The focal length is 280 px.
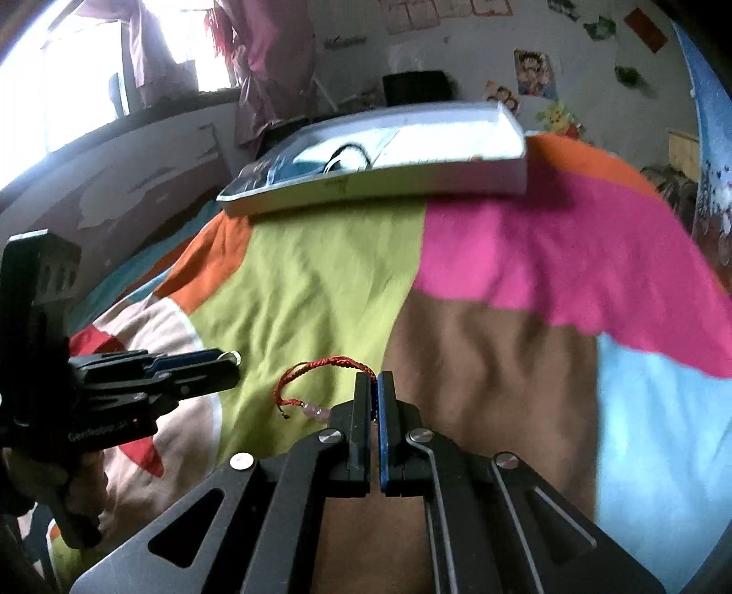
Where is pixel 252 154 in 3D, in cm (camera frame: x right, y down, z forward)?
(-56.0, -74.0, 111.6)

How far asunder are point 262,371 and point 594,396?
0.228m

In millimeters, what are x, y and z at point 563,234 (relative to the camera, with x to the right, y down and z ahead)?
(153, -58, 177)

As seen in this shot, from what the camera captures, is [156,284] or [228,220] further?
[156,284]

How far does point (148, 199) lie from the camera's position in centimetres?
75.4

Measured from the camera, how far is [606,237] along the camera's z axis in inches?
6.37

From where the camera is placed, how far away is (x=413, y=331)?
0.187m

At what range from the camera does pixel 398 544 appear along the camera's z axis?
89 millimetres

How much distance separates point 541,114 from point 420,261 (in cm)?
201.1

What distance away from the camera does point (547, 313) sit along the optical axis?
0.161 m

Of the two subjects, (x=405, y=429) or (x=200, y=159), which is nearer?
(x=405, y=429)

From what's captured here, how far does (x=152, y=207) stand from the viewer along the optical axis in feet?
2.544

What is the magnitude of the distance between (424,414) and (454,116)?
1.348 ft

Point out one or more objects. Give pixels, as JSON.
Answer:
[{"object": "red braided cord bracelet", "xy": [316, 370]}]

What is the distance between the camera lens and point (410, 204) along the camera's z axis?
9.23 inches

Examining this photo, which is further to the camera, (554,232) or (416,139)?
(416,139)

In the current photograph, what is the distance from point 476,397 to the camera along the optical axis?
0.457ft

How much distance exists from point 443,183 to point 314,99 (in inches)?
66.95
